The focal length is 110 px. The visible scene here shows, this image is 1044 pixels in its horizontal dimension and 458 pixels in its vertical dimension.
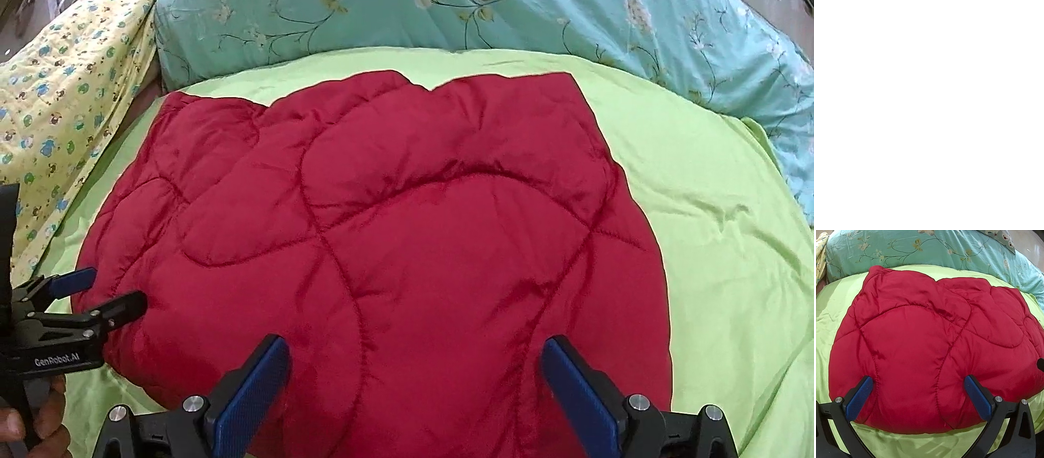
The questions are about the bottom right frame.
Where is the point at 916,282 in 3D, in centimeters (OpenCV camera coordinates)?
(-2.1, -10.4, 16.3)

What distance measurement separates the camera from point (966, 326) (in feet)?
0.427

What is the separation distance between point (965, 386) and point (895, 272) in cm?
22.8

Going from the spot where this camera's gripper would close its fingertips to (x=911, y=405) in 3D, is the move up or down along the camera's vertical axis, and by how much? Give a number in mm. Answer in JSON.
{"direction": "down", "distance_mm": 18}

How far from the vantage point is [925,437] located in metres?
0.126

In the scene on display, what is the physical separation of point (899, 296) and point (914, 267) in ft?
1.289

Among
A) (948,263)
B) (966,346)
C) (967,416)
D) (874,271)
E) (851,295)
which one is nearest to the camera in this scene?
(967,416)

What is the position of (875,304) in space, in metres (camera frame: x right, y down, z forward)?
(-0.079, -0.060, 0.139)

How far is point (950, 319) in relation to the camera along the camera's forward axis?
0.138 meters

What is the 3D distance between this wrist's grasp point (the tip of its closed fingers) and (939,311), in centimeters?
8.5

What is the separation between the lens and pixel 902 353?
0.335ft

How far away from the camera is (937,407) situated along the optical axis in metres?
0.085

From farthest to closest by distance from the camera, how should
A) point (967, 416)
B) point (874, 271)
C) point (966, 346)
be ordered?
point (874, 271), point (966, 346), point (967, 416)

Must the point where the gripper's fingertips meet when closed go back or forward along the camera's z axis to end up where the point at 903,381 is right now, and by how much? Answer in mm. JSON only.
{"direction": "back", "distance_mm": 38}

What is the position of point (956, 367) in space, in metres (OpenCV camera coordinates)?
(0.026, 0.023, 0.103)

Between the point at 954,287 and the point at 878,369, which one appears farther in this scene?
the point at 954,287

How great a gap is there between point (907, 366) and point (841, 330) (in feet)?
0.393

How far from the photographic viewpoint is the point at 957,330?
0.419 feet

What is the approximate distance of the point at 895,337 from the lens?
111mm

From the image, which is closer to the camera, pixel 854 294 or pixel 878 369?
pixel 878 369

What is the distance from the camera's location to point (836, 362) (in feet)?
0.313

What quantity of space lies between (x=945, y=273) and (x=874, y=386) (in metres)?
0.513

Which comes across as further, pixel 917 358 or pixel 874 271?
pixel 874 271

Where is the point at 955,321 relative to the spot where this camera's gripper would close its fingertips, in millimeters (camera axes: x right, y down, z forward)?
(47, -65, 6)

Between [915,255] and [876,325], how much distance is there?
47.9cm

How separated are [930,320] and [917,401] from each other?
90 millimetres

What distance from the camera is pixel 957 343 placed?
11.6 centimetres
